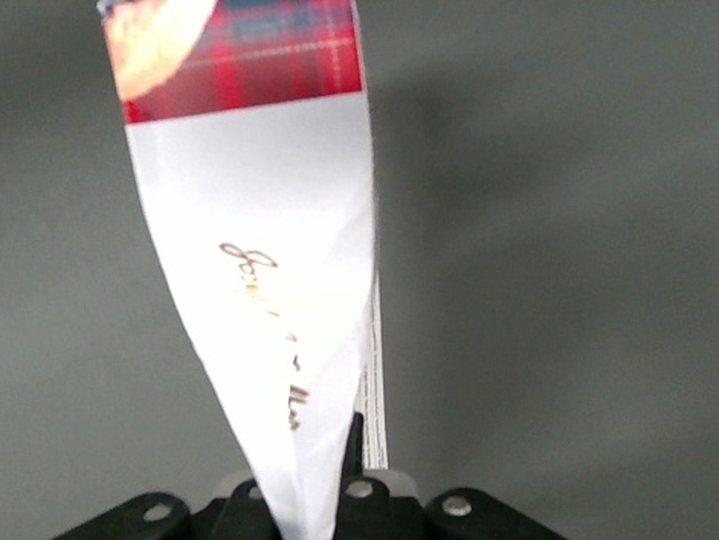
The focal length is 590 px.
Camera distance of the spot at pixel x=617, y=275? 29.3 centimeters
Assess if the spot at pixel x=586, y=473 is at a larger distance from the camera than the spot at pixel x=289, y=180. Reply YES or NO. YES
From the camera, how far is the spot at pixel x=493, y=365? 30.7 centimeters
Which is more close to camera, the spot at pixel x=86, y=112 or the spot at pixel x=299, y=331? The spot at pixel x=299, y=331
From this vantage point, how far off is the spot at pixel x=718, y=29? 26.2 centimeters
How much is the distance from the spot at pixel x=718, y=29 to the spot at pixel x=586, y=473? 22.7 centimeters
